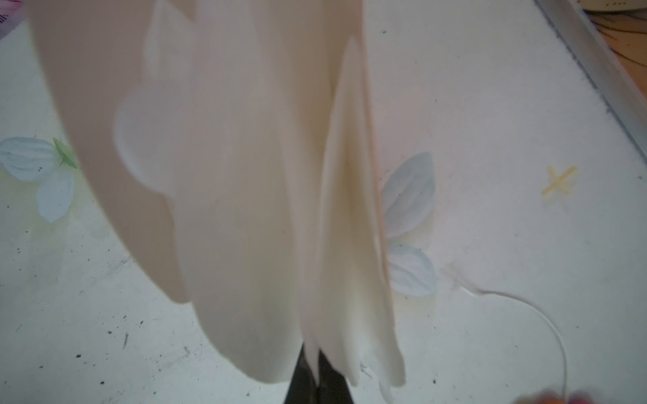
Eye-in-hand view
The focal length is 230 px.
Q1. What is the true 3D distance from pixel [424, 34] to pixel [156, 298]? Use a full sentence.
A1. The distance from pixel [424, 34] to pixel [156, 298] is 26 cm.

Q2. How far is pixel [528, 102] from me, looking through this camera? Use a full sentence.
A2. The camera is separated from pixel [528, 102] by 14 cm.

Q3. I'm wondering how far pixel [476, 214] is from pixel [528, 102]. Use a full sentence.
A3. The straight-line distance between pixel [528, 102] and pixel [476, 214] is 7 cm.

